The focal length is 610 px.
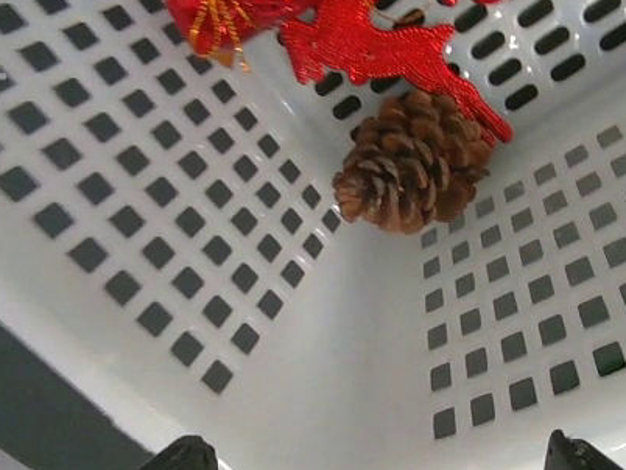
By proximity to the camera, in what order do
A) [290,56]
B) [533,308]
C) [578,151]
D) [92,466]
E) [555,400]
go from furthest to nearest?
[92,466] > [290,56] > [578,151] > [533,308] > [555,400]

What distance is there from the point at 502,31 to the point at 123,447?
0.275m

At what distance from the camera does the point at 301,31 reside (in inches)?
7.30

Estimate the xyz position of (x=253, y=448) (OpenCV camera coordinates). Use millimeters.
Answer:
(-15, 53, 152)

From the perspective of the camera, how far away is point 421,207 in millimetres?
172

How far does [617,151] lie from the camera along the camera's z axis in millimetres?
160

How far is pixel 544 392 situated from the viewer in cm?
13.0

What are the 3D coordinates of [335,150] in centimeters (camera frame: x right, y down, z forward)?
(0.8, -2.8, 20.6)

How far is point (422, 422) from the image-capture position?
5.85 inches

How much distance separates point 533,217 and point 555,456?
9.4 centimetres

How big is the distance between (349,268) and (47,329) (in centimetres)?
9.2

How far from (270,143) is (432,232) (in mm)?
58

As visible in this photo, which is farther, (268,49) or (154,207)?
(268,49)

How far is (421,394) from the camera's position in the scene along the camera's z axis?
0.507 feet

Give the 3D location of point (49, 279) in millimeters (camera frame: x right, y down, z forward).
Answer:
(-57, 10, 139)

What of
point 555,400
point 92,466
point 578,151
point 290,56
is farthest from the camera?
point 92,466

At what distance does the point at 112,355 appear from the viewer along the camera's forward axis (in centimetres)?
14.2

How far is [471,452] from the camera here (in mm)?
133

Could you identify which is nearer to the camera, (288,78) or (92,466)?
(288,78)

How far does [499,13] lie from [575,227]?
0.066m

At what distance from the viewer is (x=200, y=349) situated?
0.156m

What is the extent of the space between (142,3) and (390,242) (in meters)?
0.102

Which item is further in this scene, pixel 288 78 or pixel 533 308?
pixel 288 78
